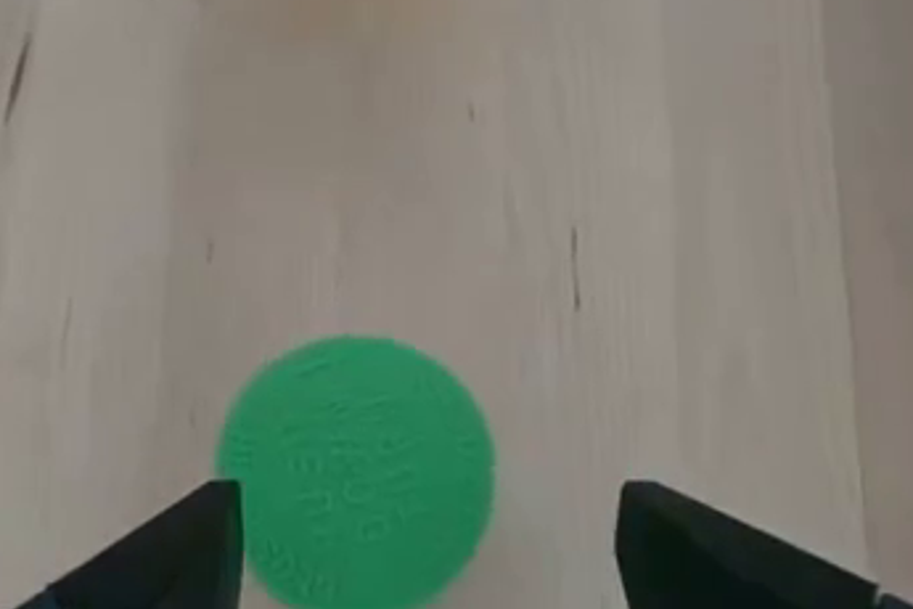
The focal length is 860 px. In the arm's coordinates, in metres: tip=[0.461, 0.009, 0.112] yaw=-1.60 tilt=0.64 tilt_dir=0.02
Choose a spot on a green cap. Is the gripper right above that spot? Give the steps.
Green cap: pixel (358, 477)
Spot straight below the gripper: (424, 542)
Error right in the image ≈ -0.010 m
Error up in the image ≈ 0.010 m
Image right, in the arm's axes = (cos(yaw), sin(yaw)) = (cos(-1.60), sin(-1.60)) = (-0.029, -1.000)
Image up, in the arm's axes = (-sin(yaw), cos(yaw)) = (1.000, -0.029)
Move = error right · image right + error up · image up = -0.010 · (-0.029, -1.000) + 0.010 · (1.000, -0.029) = (0.010, 0.010) m
Goal = tip + move = (0.461, 0.009) + (0.010, 0.010) = (0.471, 0.019) m
Distance to move = √(0.010² + 0.010²) = 0.014 m
Lined up (within 0.02 m)? 0.014 < 0.02, so yes
